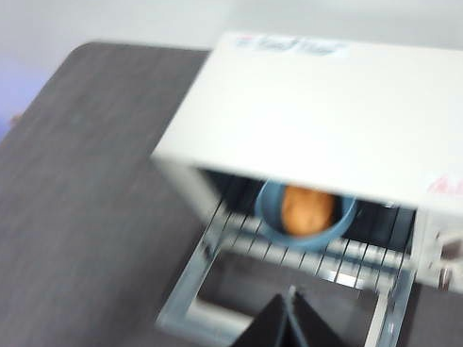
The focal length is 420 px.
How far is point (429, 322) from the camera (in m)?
0.519
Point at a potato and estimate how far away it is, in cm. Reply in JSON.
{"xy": [307, 211], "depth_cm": 46.8}
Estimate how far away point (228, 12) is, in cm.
73.8
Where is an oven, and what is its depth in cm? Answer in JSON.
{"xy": [356, 121], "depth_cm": 42.4}
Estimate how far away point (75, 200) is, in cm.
72.1
